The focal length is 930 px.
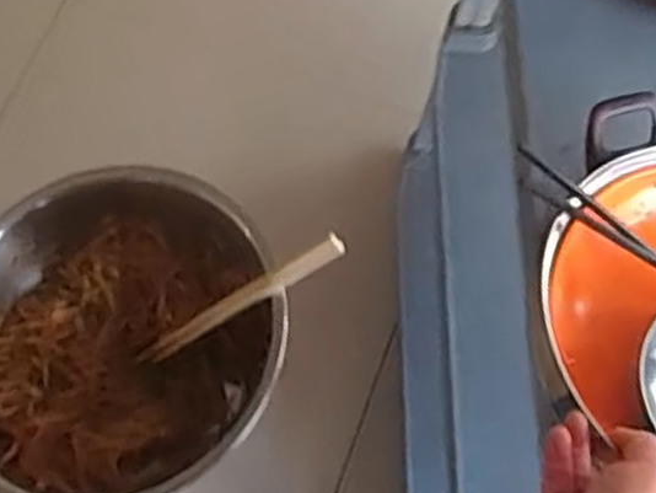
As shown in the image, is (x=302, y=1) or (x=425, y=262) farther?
(x=302, y=1)

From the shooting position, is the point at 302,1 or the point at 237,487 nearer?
the point at 237,487

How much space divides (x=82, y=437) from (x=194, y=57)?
154.3 centimetres

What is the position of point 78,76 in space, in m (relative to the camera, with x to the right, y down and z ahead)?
(-0.572, -0.387, 2.098)

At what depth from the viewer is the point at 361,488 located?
153.5 centimetres

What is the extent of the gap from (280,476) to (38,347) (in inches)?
40.74

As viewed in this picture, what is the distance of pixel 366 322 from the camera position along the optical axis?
1.656 meters

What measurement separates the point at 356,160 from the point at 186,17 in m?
0.634

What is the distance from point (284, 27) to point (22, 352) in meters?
1.500

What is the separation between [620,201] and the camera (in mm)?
678

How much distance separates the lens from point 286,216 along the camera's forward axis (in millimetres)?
1749

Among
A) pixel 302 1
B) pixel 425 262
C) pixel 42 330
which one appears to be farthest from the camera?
pixel 302 1

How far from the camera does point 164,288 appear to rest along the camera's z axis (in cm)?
63.0

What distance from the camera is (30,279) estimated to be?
0.642 meters

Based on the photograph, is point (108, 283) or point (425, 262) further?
point (425, 262)

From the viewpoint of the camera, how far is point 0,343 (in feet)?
2.031

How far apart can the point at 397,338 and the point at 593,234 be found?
38.13 inches

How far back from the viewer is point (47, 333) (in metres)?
0.622

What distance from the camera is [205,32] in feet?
6.824

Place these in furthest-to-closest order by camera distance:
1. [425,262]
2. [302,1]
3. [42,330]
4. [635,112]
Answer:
[302,1] > [425,262] > [635,112] > [42,330]

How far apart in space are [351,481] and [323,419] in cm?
12.4

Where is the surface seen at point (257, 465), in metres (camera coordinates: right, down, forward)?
(-0.124, 0.382, 1.618)

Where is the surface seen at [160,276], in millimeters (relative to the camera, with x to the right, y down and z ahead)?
(-115, 20, 631)
